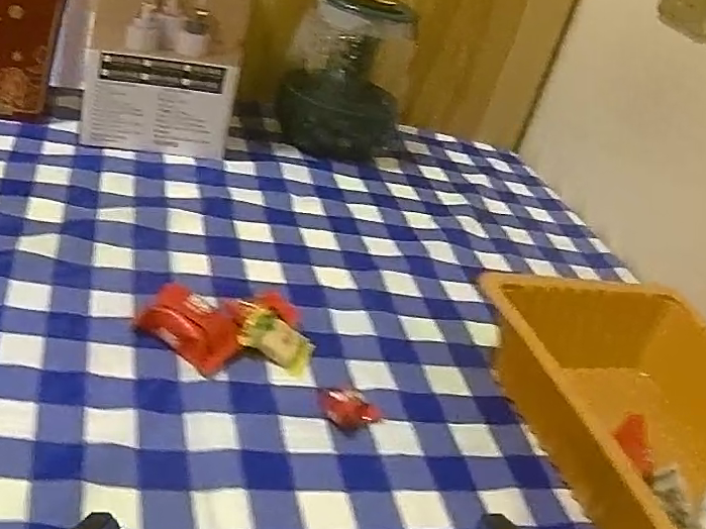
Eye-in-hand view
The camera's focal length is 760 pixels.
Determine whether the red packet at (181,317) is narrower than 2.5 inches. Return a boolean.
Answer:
true
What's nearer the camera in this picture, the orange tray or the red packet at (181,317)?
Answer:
the red packet
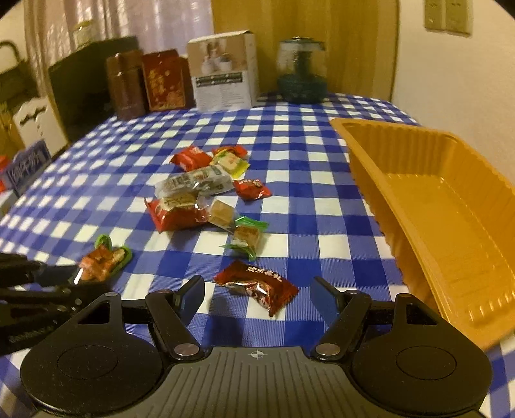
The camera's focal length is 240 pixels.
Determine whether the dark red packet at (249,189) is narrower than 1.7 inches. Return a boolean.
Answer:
true
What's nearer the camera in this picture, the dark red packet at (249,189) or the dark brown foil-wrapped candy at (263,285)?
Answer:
the dark brown foil-wrapped candy
